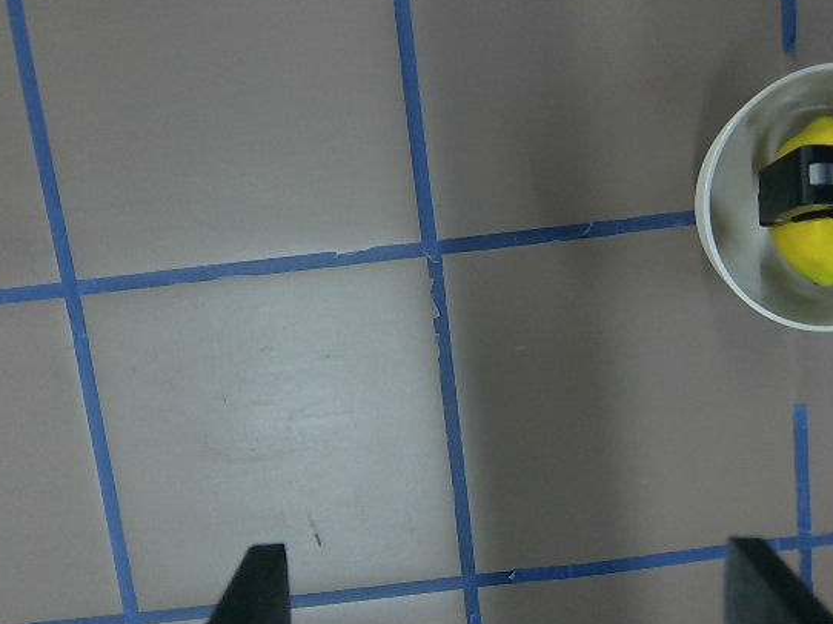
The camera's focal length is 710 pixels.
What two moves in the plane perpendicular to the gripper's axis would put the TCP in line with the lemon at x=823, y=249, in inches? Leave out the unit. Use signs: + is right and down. [8.1, -2.2]
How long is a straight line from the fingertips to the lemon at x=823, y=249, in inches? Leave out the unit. 13.4
